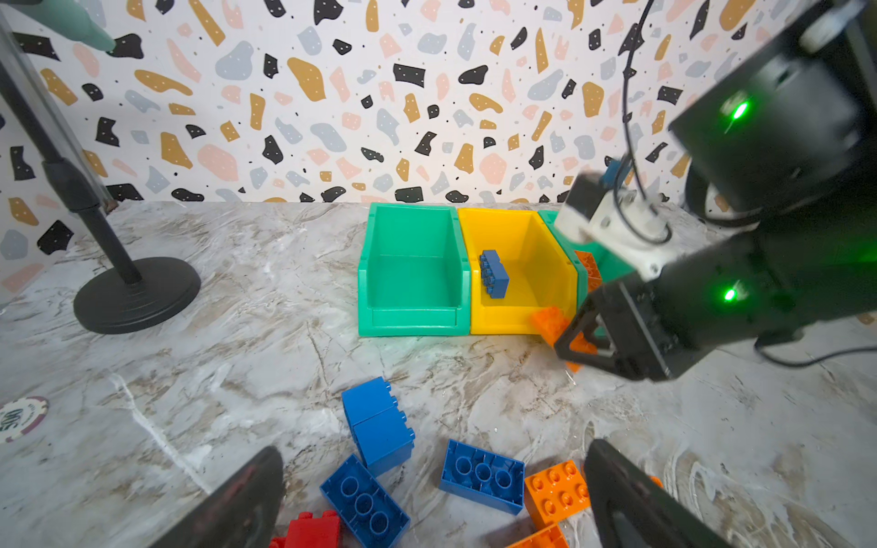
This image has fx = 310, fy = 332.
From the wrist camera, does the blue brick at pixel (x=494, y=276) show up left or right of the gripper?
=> right
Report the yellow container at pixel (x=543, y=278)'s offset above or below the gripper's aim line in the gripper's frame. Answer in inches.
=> down 3 in
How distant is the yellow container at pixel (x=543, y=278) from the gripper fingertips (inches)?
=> roughly 14 in
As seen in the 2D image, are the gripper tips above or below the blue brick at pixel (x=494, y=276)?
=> below
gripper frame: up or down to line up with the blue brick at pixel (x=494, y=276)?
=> down
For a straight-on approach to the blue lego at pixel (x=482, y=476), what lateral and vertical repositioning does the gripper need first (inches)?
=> right 2 in and down 6 in
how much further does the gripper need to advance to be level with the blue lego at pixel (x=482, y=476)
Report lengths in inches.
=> roughly 4 in
